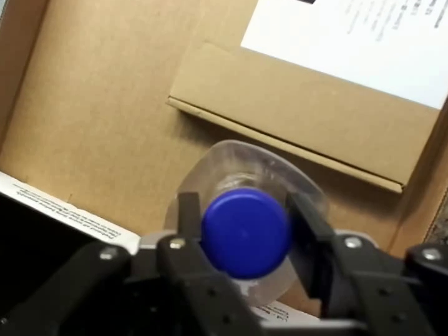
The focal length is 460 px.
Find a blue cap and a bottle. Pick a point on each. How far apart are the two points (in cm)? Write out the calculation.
Blue cap: at (247, 234), depth ≈ 15.0 cm
Bottle: at (252, 197), depth ≈ 15.1 cm
Offset across the image ≈ 1.2 cm
Depth offset = 15.1 - 15.0 = 0.1 cm
Distance = √(offset across the image² + depth offset²) = √(1.2² + 0.1²) = 1.2 cm
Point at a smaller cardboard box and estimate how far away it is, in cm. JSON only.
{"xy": [324, 57], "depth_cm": 28.7}
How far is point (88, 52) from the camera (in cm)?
37.3
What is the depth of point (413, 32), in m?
0.27
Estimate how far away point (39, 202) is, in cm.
35.6
